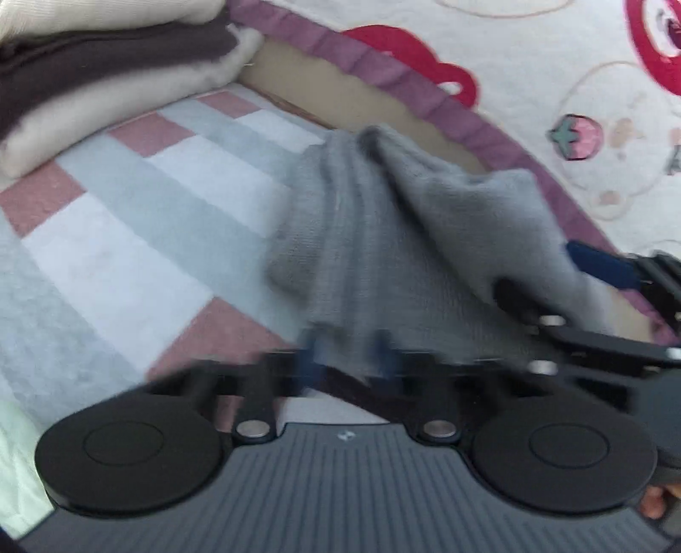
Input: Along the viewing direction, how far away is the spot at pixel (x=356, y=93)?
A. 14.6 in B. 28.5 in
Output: A.
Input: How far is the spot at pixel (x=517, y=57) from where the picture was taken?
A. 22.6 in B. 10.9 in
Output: B.
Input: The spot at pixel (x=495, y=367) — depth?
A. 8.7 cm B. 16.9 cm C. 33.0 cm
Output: A.
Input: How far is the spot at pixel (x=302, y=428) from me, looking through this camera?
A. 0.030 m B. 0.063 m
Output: B.
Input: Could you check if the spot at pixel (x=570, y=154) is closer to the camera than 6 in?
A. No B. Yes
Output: A.
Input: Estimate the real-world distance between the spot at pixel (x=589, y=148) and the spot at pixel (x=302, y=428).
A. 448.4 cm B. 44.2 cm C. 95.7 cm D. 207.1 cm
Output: B.
